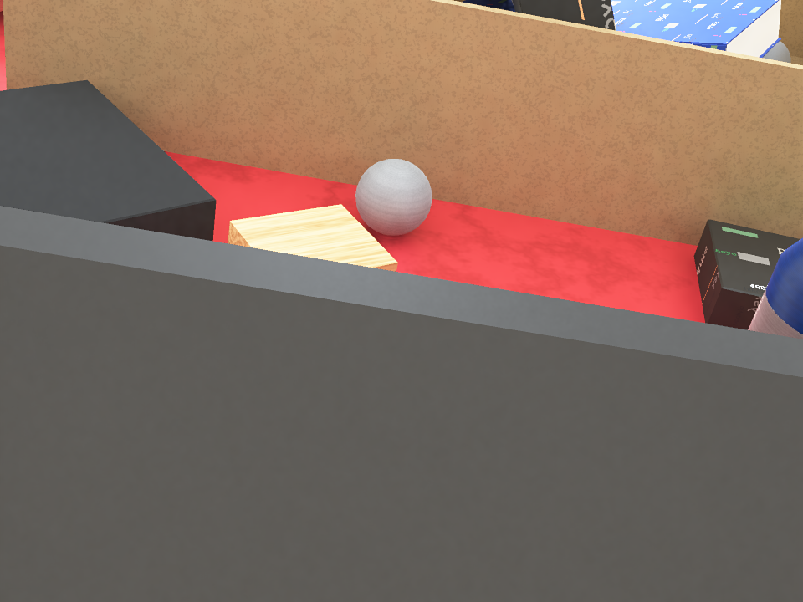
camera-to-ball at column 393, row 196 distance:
58.0 centimetres.
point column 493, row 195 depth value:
64.9 centimetres.
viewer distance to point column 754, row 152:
62.4 centimetres.
